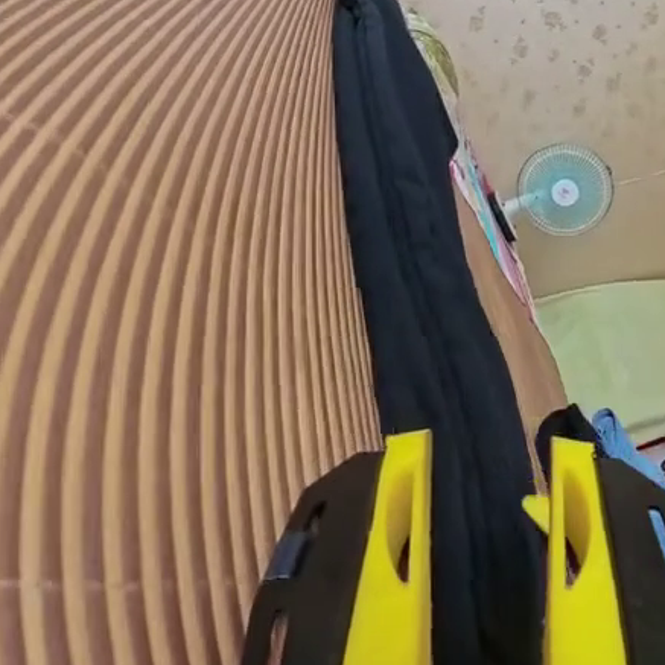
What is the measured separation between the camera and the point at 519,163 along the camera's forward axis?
1870 millimetres

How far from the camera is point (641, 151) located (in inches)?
66.88

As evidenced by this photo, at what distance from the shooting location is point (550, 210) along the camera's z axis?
5.435 ft

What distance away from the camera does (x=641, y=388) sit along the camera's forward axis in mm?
2046

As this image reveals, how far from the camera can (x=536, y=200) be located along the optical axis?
168.2cm

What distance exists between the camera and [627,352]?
2.192m

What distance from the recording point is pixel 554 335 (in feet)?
8.004

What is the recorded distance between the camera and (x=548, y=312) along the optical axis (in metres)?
2.539

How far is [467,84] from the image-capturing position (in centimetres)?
160.4

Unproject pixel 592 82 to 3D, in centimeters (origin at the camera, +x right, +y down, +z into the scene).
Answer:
(96.1, -115.1, 150.4)
